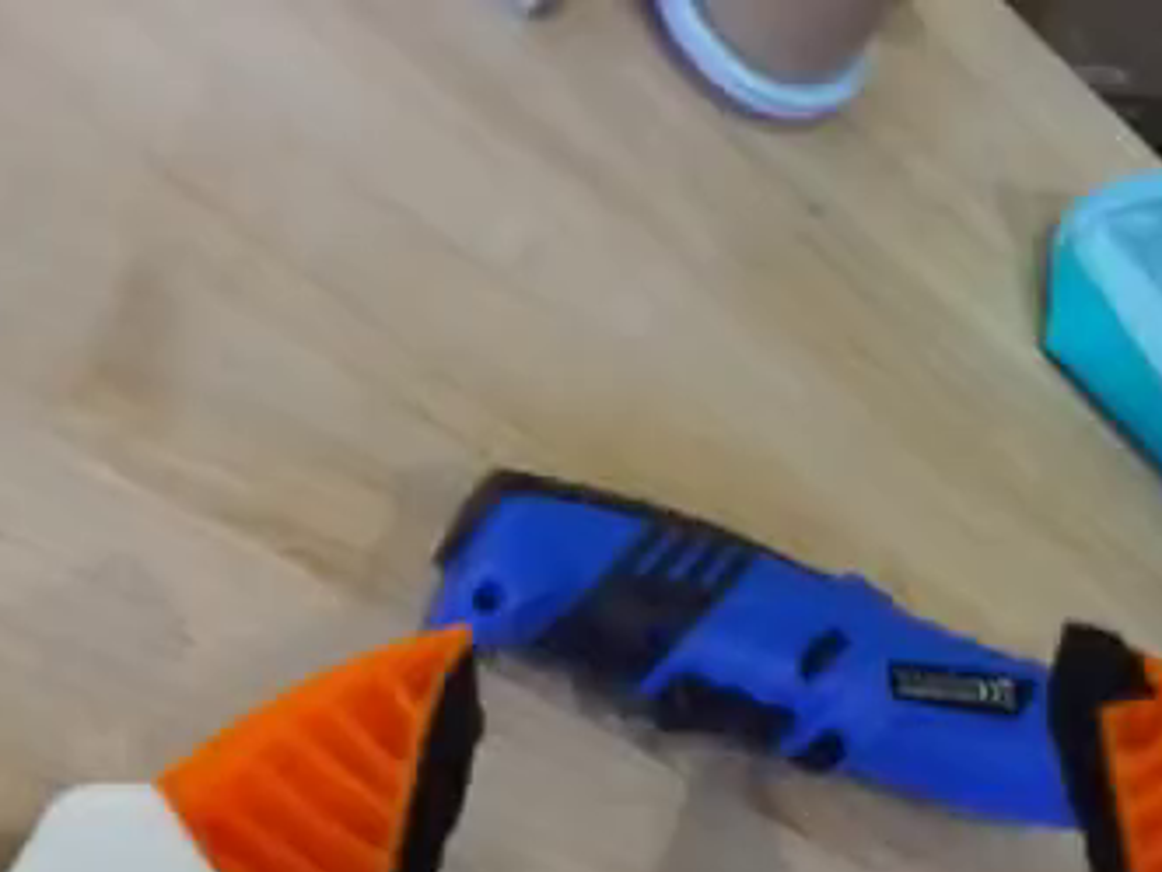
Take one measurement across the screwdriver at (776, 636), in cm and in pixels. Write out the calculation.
Actual size ≈ 4.4 cm
Edges: (738, 740), (802, 566)
Apparent size = sqrt((802 - 738)^2 + (740 - 566)^2) = 185 px
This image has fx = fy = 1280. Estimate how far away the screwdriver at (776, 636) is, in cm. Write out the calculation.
Distance = focal length * actual size / apparent size = 1280 * 4.4 / 185 = 30.4 cm
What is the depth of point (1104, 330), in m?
0.422
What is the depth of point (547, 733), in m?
0.303
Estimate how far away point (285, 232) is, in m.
0.291
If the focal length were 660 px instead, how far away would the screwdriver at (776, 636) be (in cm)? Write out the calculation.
Distance = focal length * actual size / apparent size = 660 * 4.4 / 185 = 15.7 cm
